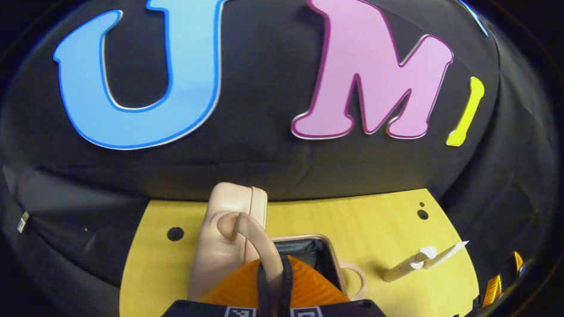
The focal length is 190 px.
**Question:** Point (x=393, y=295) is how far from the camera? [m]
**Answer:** 0.32

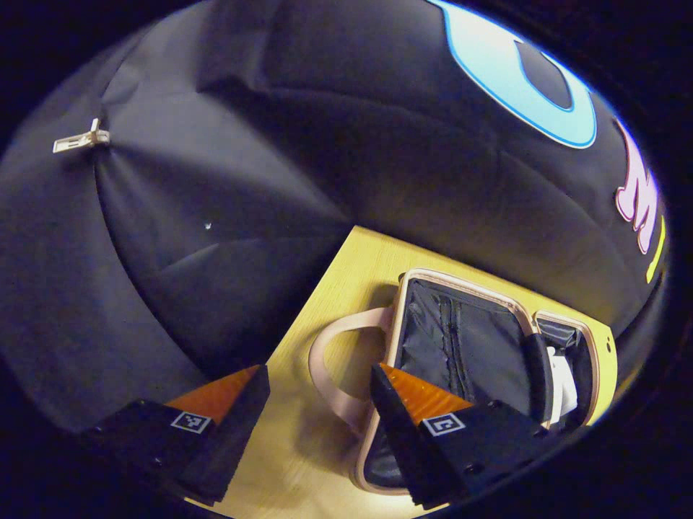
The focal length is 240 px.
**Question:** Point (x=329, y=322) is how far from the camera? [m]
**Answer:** 0.29

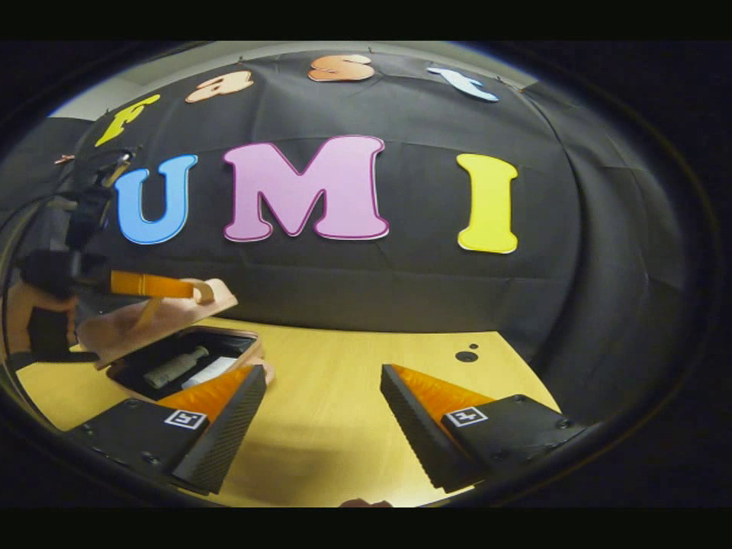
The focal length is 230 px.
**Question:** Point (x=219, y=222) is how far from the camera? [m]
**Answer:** 0.47

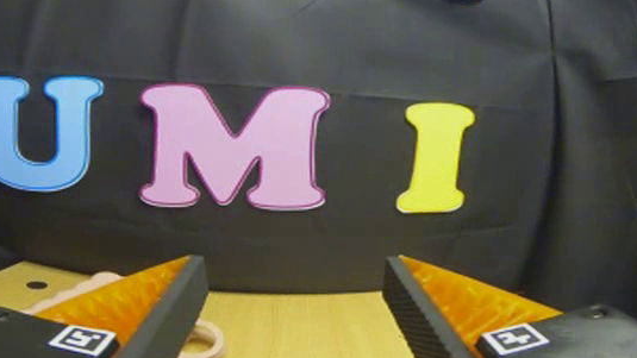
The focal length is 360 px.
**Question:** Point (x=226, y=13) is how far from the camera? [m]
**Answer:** 0.62

